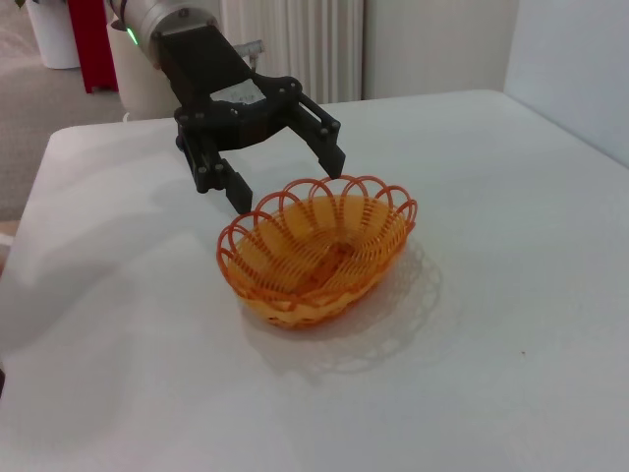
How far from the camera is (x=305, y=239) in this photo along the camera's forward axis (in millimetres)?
490

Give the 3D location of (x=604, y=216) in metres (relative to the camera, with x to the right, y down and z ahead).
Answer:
(0.250, -0.018, 0.530)

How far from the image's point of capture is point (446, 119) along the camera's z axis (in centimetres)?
74.7

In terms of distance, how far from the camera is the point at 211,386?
360mm

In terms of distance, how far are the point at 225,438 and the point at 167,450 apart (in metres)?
0.031

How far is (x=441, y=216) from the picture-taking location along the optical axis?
0.536 m

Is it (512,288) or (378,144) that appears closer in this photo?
(512,288)

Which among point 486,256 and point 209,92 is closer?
point 209,92

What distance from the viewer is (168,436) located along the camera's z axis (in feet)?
1.078

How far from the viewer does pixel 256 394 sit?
1.161 ft

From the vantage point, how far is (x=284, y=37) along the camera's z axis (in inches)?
71.77

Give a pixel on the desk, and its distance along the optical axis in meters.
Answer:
(491, 345), 0.387 meters

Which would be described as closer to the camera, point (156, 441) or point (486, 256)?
point (156, 441)

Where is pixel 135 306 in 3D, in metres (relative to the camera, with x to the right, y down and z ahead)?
(-0.133, 0.049, 0.429)

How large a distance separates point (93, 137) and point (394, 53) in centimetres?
109.1

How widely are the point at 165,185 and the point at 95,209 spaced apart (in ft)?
0.238

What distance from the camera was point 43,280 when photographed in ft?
1.505

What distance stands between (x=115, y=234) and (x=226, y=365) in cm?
20.1

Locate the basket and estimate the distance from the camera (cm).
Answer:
[318, 252], 48.1 cm
